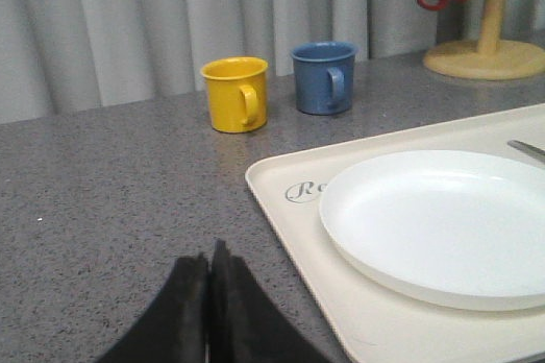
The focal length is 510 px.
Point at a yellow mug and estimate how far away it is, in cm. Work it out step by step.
Position in the image: (236, 79)
Edges: (207, 94), (266, 94)
Size in the image = 266 - 207 = 59 px
Physical size ~ 6.7 cm
Depth = focal length * physical size / size in the image = 510 * 6.7 / 59 = 57.9 cm
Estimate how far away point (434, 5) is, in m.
0.684
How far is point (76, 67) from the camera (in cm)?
71.6
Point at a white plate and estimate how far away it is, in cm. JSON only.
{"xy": [439, 225], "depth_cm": 38.6}
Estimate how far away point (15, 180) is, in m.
0.547
